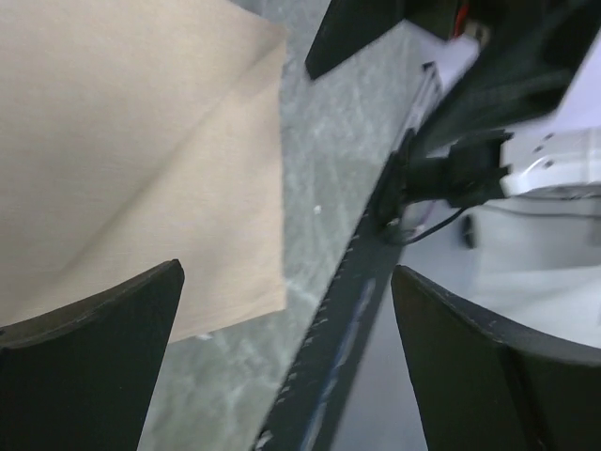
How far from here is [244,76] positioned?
0.303 meters

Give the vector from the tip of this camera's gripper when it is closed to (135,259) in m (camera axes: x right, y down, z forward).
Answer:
(-0.096, 0.002, 0.079)

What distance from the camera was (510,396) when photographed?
6.4 centimetres

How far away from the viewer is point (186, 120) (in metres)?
0.258

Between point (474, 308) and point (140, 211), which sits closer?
point (474, 308)

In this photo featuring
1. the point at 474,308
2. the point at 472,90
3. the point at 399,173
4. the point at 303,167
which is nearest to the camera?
the point at 474,308

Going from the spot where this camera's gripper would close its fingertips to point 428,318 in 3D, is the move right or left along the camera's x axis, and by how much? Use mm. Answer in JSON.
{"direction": "right", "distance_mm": 43}

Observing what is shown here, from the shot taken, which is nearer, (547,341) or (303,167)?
(547,341)

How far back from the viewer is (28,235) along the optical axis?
0.183m

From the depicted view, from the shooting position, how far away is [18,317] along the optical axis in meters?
0.180

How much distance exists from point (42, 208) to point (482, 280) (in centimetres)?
130.3

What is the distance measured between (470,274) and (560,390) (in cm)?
97.8

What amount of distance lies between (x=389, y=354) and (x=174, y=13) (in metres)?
0.481

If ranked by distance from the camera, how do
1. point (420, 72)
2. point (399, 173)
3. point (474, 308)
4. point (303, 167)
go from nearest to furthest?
point (474, 308) < point (303, 167) < point (399, 173) < point (420, 72)

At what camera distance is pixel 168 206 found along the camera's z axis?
24.6cm

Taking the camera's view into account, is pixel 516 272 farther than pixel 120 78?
Yes

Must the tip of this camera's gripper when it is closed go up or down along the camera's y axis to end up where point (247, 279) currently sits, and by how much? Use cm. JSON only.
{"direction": "down", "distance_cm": 2.5}

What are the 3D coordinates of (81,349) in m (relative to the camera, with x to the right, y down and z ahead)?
(-0.050, 0.028, 0.083)

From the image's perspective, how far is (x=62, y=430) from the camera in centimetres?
7.8

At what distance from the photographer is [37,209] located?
0.186m

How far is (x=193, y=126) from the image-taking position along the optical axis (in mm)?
263

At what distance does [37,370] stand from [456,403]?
0.090 m

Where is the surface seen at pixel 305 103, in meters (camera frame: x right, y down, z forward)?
(0.007, -0.125, 0.371)

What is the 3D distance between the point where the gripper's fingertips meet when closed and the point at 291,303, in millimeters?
212

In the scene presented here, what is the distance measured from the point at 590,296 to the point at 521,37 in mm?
1278

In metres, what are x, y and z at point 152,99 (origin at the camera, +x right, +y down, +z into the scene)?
(-0.095, -0.084, 0.237)

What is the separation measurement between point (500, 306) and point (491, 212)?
482mm
